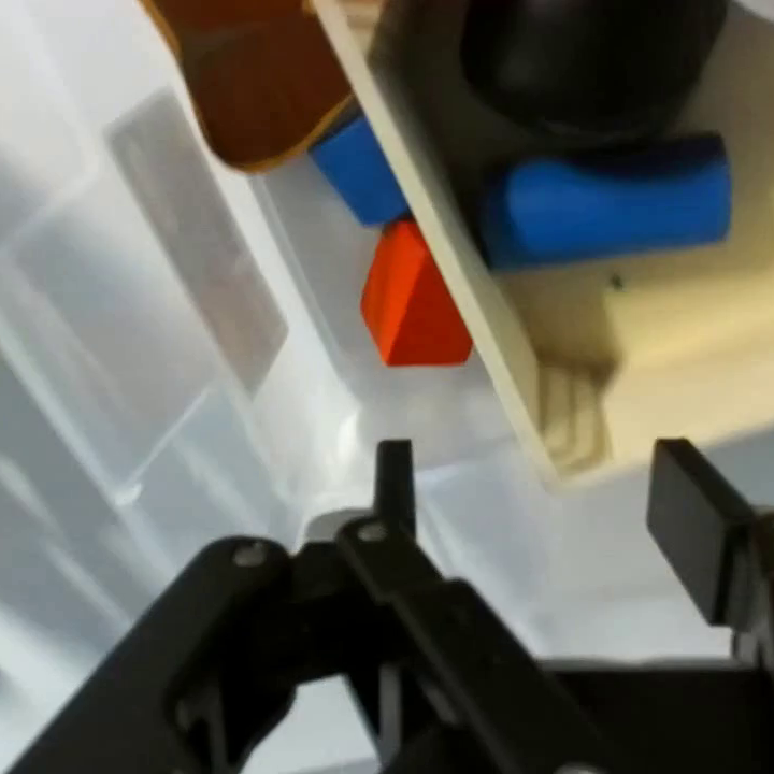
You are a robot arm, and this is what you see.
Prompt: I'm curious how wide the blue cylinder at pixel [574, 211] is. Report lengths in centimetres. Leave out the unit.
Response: 2.8

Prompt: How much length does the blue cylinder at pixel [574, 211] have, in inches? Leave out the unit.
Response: 2.7

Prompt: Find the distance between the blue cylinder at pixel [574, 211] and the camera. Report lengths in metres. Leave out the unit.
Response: 0.222

